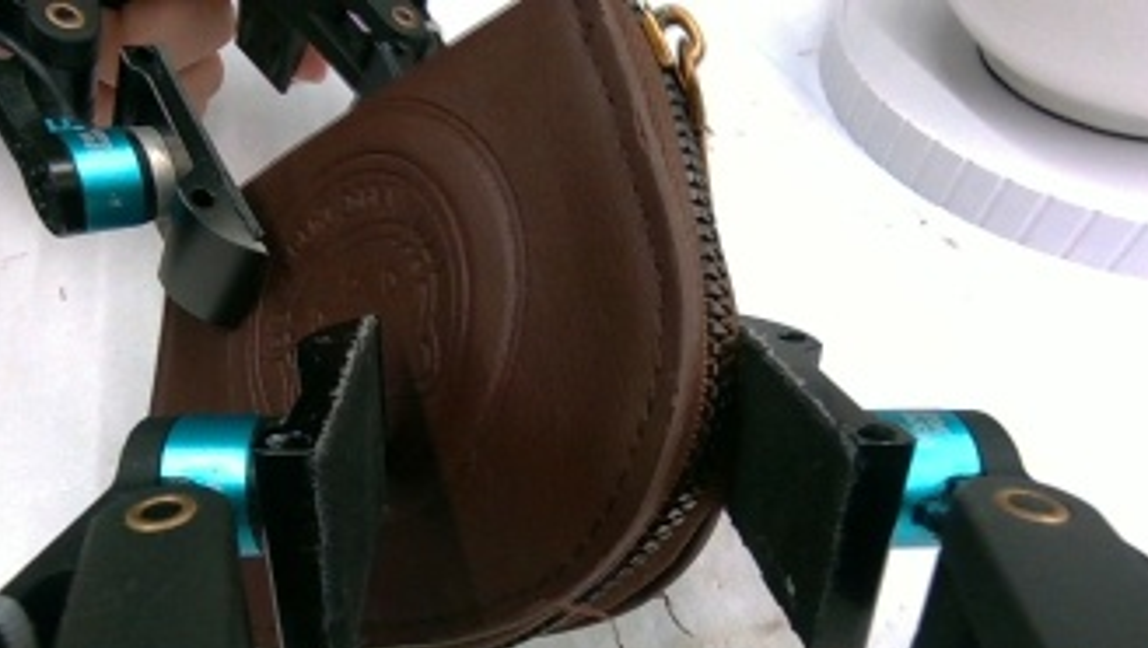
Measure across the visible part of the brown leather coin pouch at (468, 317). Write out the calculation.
True size ≈ 8.3 cm
Edge pixels: (342, 119), (647, 598)
Apparent size = √((647 − 342)² + (598 − 119)²) = 568 px
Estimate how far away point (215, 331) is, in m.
0.13
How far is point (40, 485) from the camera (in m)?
0.17
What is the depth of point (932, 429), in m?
0.08
